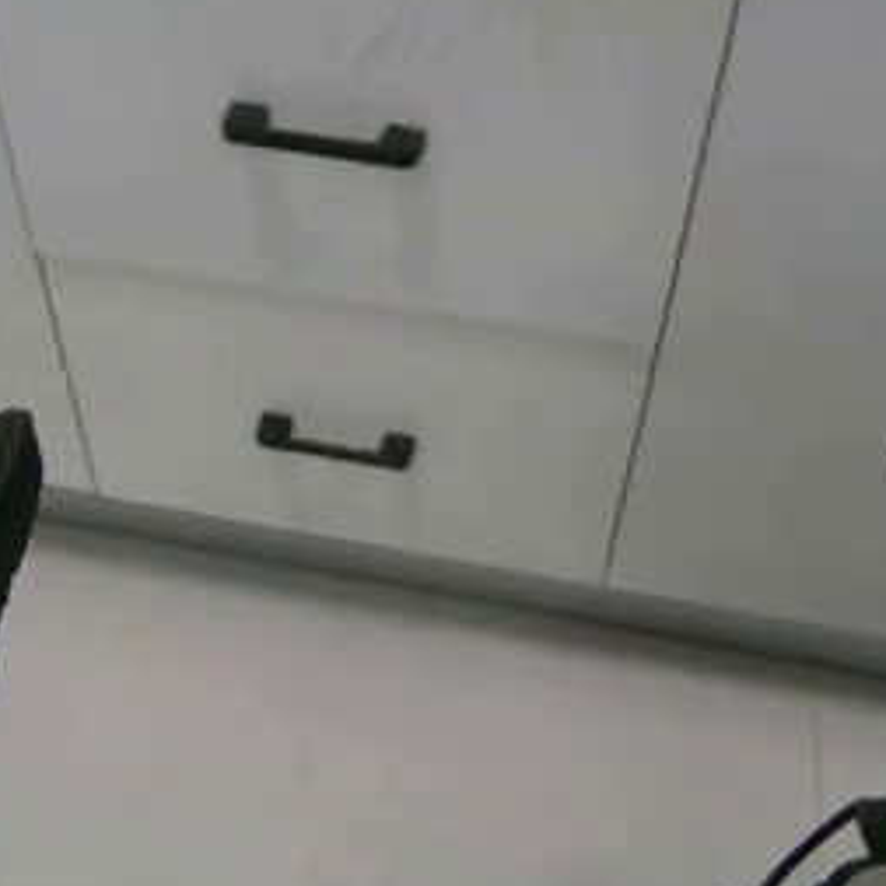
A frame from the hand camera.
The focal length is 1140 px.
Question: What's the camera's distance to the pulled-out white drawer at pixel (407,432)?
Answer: Roughly 70.3 cm.

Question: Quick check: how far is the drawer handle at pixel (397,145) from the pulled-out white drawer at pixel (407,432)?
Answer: Roughly 20.1 cm.

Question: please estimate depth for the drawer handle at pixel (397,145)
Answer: The depth is 54.7 cm.

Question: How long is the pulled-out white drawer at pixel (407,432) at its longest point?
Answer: Around 35.6 cm long.

